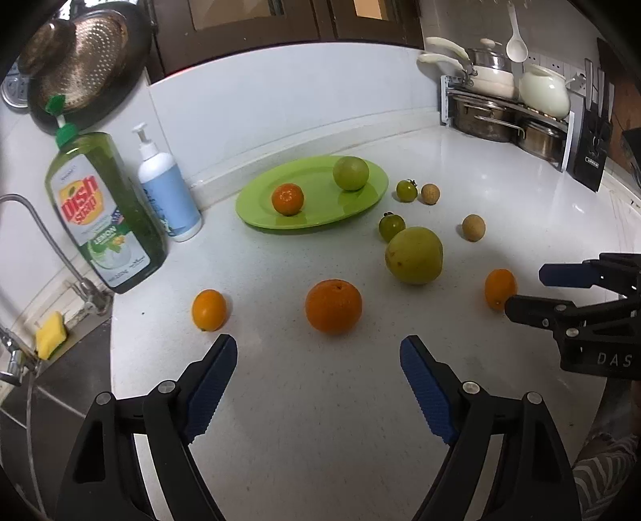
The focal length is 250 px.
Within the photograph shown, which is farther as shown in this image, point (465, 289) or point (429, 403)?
point (465, 289)

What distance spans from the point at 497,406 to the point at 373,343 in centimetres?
12.1

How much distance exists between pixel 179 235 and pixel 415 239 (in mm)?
315

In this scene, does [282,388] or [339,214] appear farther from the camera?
[339,214]

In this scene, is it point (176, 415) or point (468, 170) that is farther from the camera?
point (468, 170)

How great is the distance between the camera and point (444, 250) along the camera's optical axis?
23.2cm

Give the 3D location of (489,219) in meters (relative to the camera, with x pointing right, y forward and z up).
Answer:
(0.221, 0.255, 0.068)

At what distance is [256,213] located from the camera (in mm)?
312

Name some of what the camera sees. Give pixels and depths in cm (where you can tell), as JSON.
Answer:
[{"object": "pot rack", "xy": [509, 116]}, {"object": "white pump bottle", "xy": [168, 188], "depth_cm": 27.4}, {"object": "green fruit", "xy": [351, 172], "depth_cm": 30.6}, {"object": "tangerine", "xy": [287, 198], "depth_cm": 29.1}, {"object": "big green pear", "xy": [414, 255], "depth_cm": 18.0}, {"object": "green plate", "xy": [361, 200], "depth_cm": 29.9}]

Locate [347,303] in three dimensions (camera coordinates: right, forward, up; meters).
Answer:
(0.021, 0.170, -0.022)

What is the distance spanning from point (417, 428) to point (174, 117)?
0.484m

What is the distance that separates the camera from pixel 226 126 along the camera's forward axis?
348mm

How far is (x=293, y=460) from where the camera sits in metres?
0.125

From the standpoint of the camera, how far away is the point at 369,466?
0.377ft

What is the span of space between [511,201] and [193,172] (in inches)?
20.55

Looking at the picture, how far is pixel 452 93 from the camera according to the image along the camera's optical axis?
48.6cm

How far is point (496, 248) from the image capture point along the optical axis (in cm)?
22.0

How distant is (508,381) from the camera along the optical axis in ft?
0.420
